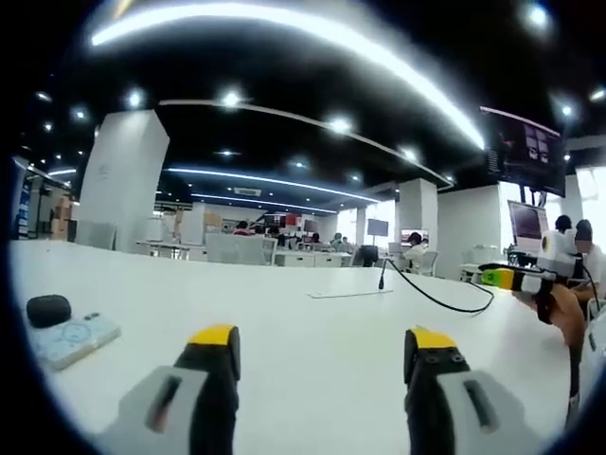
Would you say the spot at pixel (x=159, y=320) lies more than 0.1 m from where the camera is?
Yes
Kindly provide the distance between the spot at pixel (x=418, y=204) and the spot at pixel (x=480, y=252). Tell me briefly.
They're about 2.44 m apart.
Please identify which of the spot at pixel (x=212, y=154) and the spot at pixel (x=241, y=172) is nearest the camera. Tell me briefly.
The spot at pixel (x=212, y=154), I think.
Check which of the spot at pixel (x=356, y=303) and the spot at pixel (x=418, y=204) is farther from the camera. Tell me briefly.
It would be the spot at pixel (x=418, y=204).
